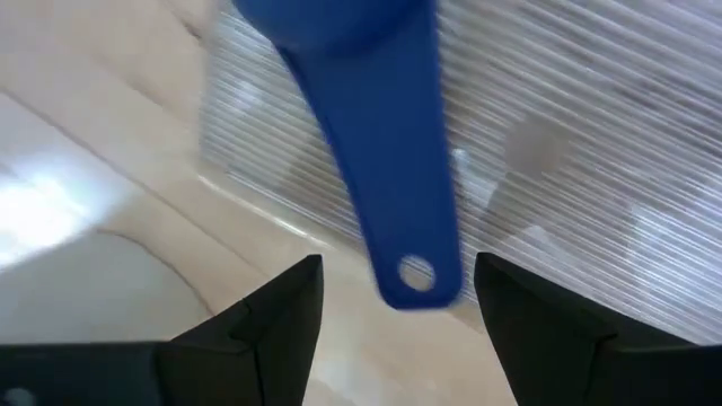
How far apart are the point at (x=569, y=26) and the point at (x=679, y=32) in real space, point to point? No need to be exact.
About 0.02 m
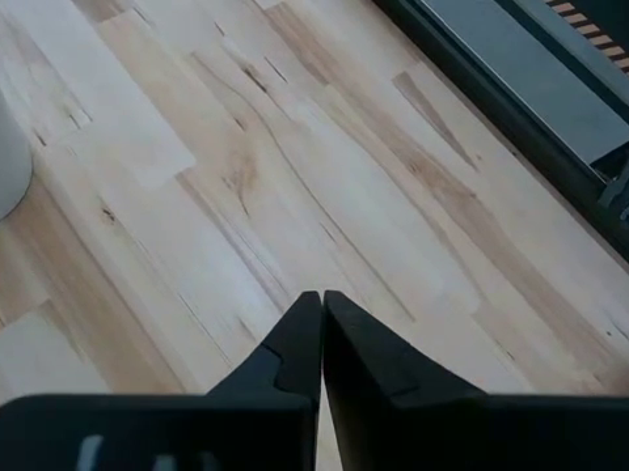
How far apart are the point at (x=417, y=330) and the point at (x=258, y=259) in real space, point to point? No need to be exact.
About 0.12 m
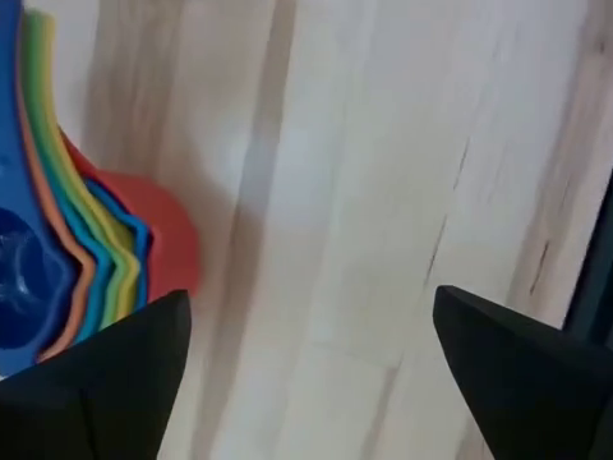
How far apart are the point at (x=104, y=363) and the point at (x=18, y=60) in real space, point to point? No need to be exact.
About 0.12 m
